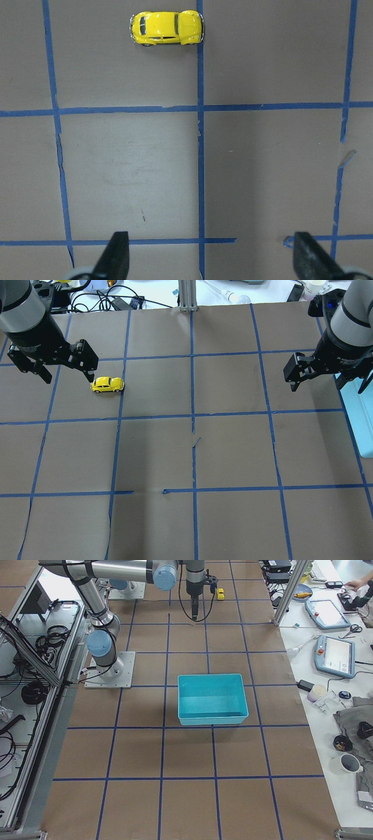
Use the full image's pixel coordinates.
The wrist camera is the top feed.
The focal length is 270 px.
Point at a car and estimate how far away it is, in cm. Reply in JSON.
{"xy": [167, 28], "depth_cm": 39.9}
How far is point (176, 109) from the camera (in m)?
0.454
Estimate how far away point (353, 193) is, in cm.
47.9
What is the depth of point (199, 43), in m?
0.436
